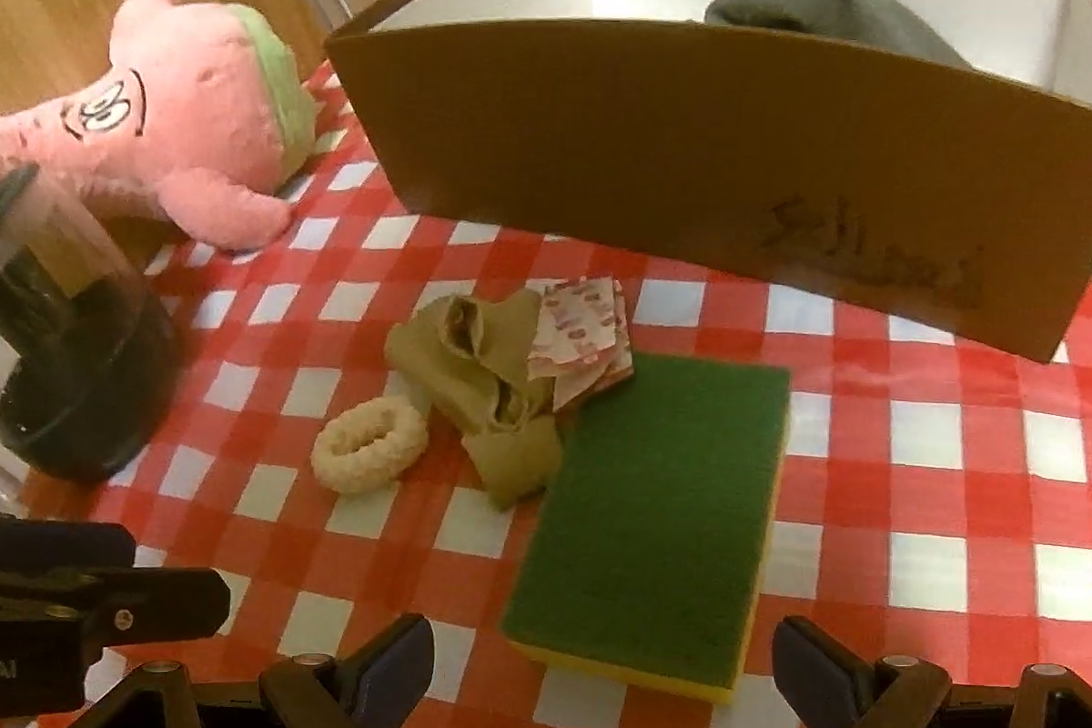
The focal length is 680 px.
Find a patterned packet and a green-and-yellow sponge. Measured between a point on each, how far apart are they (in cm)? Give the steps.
Patterned packet: at (583, 339), depth ~ 22.4 cm
Green-and-yellow sponge: at (660, 516), depth ~ 20.2 cm
Gap across the image ~ 6.1 cm
Depth gap = 22.4 - 20.2 = 2.2 cm
Distance = sqrt(gap across the image**2 + depth gap**2) = sqrt(6.1**2 + 2.2**2) = 6.5 cm
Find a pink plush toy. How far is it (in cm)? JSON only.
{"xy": [167, 107], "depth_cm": 29.5}
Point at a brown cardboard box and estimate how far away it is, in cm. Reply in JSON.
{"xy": [733, 170], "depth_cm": 23.4}
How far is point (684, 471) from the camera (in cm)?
20.7
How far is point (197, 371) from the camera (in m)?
0.33
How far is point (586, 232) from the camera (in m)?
0.31
